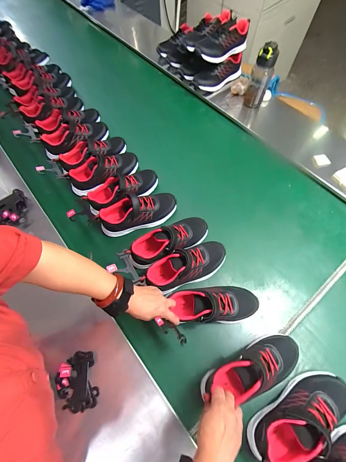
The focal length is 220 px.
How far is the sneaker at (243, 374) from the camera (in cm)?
47.5
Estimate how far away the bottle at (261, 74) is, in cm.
82.3
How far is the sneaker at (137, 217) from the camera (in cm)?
65.5
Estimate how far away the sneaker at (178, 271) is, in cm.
57.5
